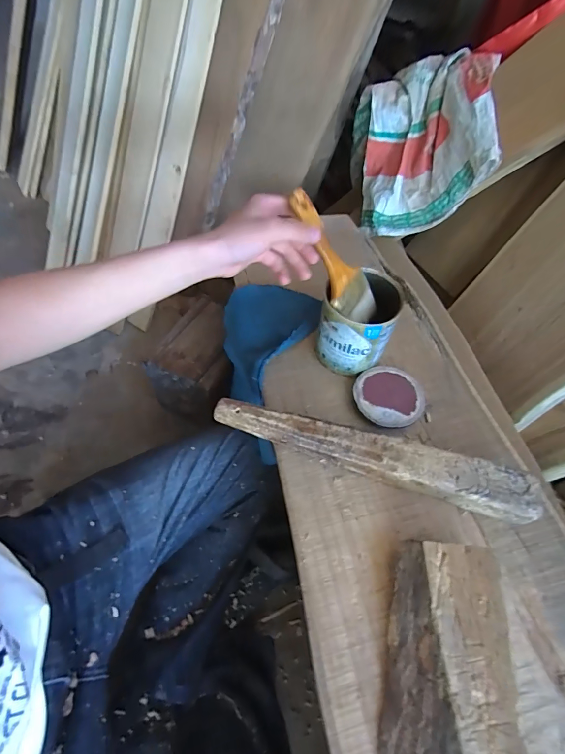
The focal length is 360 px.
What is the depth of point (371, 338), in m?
0.455
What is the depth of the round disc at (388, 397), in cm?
49.7
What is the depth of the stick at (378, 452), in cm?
43.3
